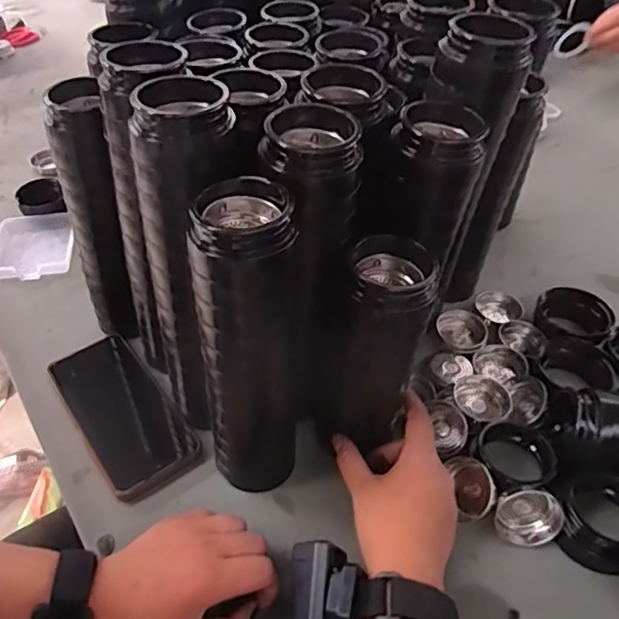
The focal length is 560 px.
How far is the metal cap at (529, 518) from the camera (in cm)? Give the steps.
Opposite edges: (493, 518), (564, 518)
Actual size ≈ 5.1 cm
Size in the image = 564 - 493 = 71 px
Distance from the camera = focal length × actual size / size in the image = 560 × 5.1 / 71 = 40.2 cm
